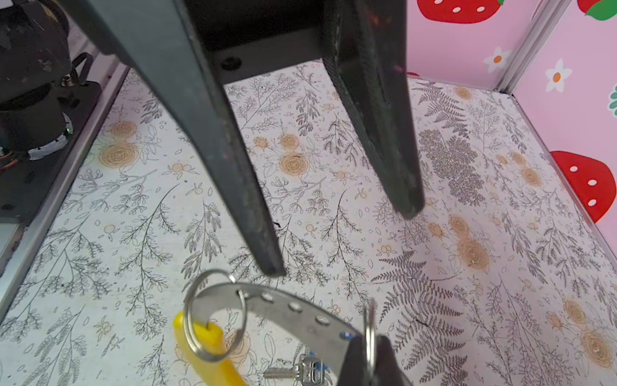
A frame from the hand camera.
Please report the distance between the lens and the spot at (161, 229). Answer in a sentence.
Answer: The camera is separated from the spot at (161, 229) by 407 mm.
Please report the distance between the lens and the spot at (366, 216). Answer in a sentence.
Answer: The camera is separated from the spot at (366, 216) by 452 mm.
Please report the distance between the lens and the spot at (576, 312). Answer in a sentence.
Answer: The camera is separated from the spot at (576, 312) by 407 mm.
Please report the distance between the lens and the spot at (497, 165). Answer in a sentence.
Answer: The camera is separated from the spot at (497, 165) by 551 mm.
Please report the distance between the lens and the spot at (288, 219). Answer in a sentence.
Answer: The camera is separated from the spot at (288, 219) by 434 mm.
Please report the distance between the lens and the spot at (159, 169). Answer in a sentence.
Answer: The camera is separated from the spot at (159, 169) by 453 mm.
